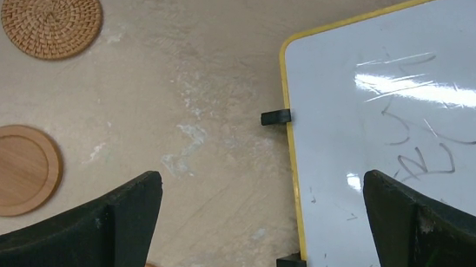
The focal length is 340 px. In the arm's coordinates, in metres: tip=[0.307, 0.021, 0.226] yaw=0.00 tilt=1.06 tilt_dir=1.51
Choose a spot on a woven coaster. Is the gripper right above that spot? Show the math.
Woven coaster: at (51, 15)
Going straight down, the gripper lands at: (242, 188)
Offset right in the picture ≈ -0.203 m
Offset up in the picture ≈ 0.181 m
Picture right, in the arm's axes = (cos(yaw), sin(yaw)) = (cos(0.00), sin(0.00)) = (1.000, 0.000)
Picture up, in the arm's axes = (-sin(yaw), cos(yaw)) = (0.000, 1.000)
Move = offset right × picture right + offset up × picture up = -0.203 × (1.000, 0.000) + 0.181 × (0.000, 1.000) = (-0.203, 0.181) m
Goal = tip + move = (0.307, 0.021) + (-0.203, 0.181) = (0.104, 0.202) m
Distance to move = √((-0.203)² + 0.181²) = 0.272 m
Lined up (within 0.02 m)? 0.272 ≥ 0.02, so no
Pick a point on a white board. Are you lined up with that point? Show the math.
White board: at (416, 93)
Going straight down, the gripper lands at: (242, 188)
Offset right in the picture ≈ 0.146 m
Offset up in the picture ≈ 0.079 m
Picture right, in the arm's axes = (cos(yaw), sin(yaw)) = (cos(0.00), sin(0.00)) = (1.000, 0.000)
Picture up, in the arm's axes = (-sin(yaw), cos(yaw)) = (0.000, 1.000)
Move = offset right × picture right + offset up × picture up = 0.146 × (1.000, 0.000) + 0.079 × (0.000, 1.000) = (0.146, 0.079) m
Goal = tip + move = (0.307, 0.021) + (0.146, 0.079) = (0.453, 0.100) m
Distance to move = √(0.146² + 0.079²) = 0.166 m
Lined up (within 0.02 m)? 0.166 ≥ 0.02, so no
